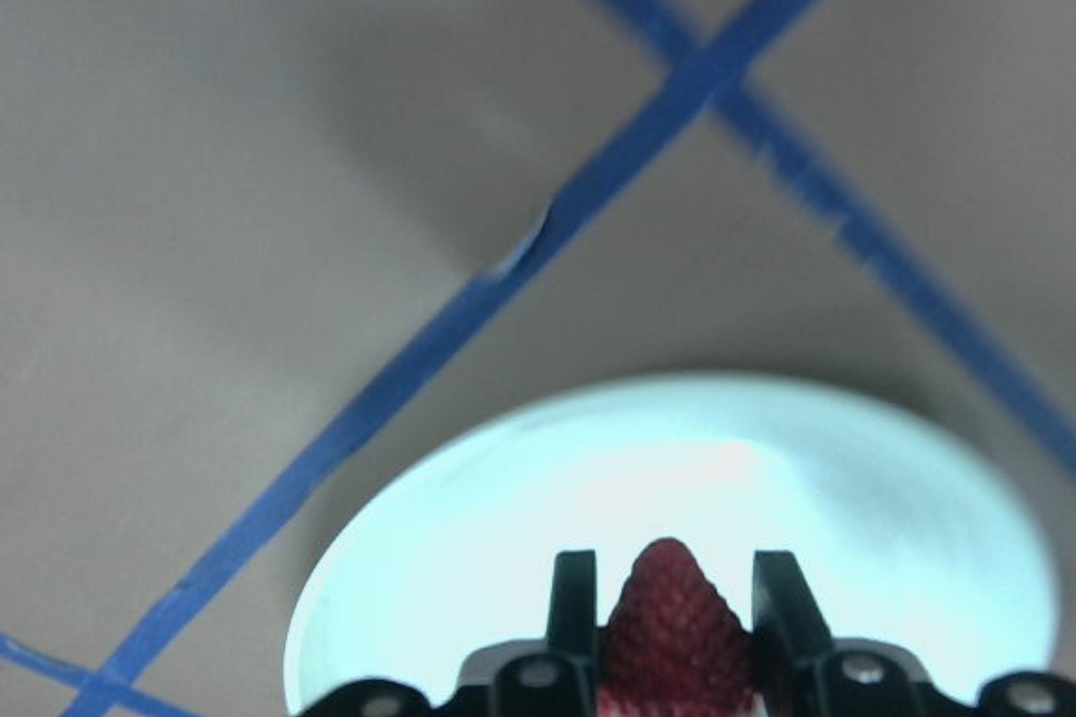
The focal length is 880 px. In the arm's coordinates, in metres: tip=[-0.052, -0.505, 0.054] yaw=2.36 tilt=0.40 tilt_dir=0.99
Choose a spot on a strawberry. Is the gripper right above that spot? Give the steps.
Strawberry: at (678, 702)
Spot straight below the gripper: (678, 599)
Error right in the picture ≈ -0.002 m
Error up in the picture ≈ 0.002 m
Picture right, in the arm's axes = (cos(yaw), sin(yaw)) = (cos(2.36), sin(2.36)) = (-0.710, 0.704)
Picture up, in the arm's axes = (-sin(yaw), cos(yaw)) = (-0.704, -0.710)
Move = error right * picture right + error up * picture up = -0.002 * (-0.710, 0.704) + 0.002 * (-0.704, -0.710) = (0.000, -0.003) m
Goal = tip + move = (-0.052, -0.505) + (0.000, -0.003) = (-0.052, -0.508) m
Distance to move = sqrt(0.000^2 + (-0.003)^2) = 0.003 m
Lined up (within 0.02 m)? 0.003 < 0.02, so yes
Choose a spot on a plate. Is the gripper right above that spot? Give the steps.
Plate: at (915, 543)
Spot straight below the gripper: (678, 599)
Error right in the picture ≈ 0.068 m
Error up in the picture ≈ -0.041 m, ignoring height (the point only appears above the landing spot because of the viewpoint)
Picture right, in the arm's axes = (cos(yaw), sin(yaw)) = (cos(2.36), sin(2.36)) = (-0.710, 0.704)
Picture up, in the arm's axes = (-sin(yaw), cos(yaw)) = (-0.704, -0.710)
Move = error right * picture right + error up * picture up = 0.068 * (-0.710, 0.704) + (-0.041) * (-0.704, -0.710) = (-0.019, 0.077) m
Goal = tip + move = (-0.052, -0.505) + (-0.019, 0.077) = (-0.071, -0.428) m
Distance to move = sqrt((-0.019)^2 + 0.077^2) = 0.079 m
Lined up (within 0.02 m)? 0.079 >= 0.02, so no
